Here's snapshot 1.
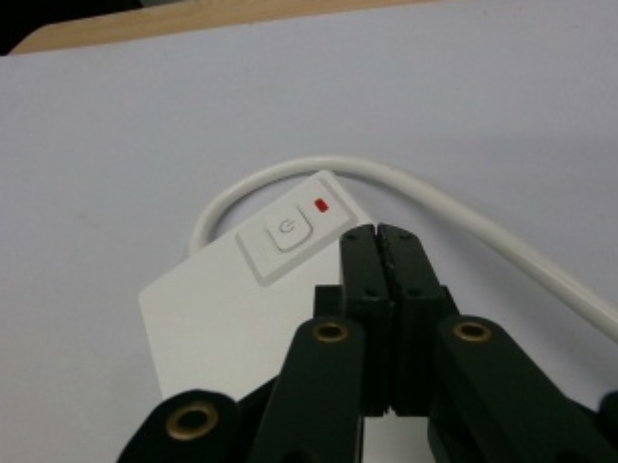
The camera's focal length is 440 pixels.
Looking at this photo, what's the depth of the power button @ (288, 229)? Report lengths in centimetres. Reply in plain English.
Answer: Depth: 15.1 cm.
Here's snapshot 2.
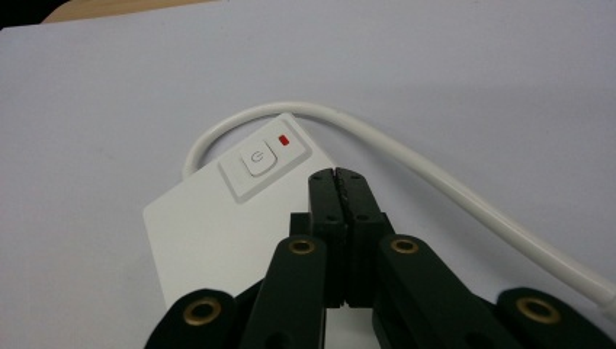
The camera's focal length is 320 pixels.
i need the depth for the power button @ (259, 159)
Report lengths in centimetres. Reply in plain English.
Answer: I'd estimate 13.9 cm.
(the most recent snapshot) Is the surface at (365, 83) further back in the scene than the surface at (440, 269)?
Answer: yes
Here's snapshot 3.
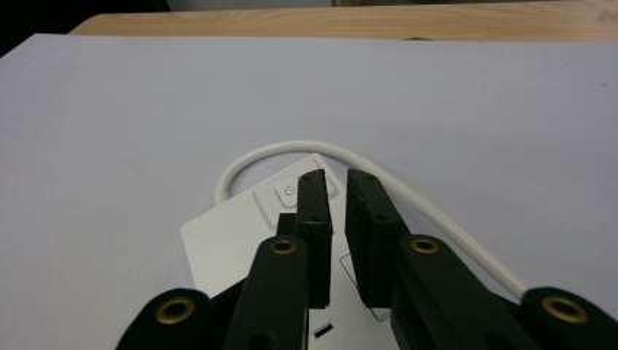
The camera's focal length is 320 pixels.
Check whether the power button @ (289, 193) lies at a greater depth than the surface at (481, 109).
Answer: no
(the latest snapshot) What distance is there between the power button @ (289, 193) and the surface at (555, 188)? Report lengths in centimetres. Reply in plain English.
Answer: That's roughly 13.5 cm.
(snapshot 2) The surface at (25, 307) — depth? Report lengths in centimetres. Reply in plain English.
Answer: Depth: 16.8 cm.
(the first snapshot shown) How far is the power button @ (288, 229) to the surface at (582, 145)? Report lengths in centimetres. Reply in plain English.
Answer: 11.5 cm
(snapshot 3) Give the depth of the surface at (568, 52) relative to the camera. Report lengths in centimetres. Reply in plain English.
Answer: Maybe 21.5 cm.
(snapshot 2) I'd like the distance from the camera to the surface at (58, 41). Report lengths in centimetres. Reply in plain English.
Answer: 36.3 cm, roughly.
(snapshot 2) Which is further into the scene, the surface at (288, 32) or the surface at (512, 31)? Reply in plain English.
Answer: That's the surface at (288, 32).
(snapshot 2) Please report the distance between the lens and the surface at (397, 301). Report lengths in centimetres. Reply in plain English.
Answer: Looks like 6.2 cm.
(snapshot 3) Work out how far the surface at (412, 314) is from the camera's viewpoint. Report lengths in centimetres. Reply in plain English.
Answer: I'd estimate 6.6 cm.
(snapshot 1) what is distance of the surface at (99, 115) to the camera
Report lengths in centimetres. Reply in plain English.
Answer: Estimated at 31.5 cm.
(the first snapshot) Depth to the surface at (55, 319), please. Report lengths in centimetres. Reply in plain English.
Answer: Maybe 20.8 cm.
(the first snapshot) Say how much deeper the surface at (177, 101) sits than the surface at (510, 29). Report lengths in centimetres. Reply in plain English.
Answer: The surface at (177, 101) is farther by 7.8 cm.
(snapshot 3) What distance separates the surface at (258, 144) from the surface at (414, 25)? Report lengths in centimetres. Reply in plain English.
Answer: About 20.6 cm.
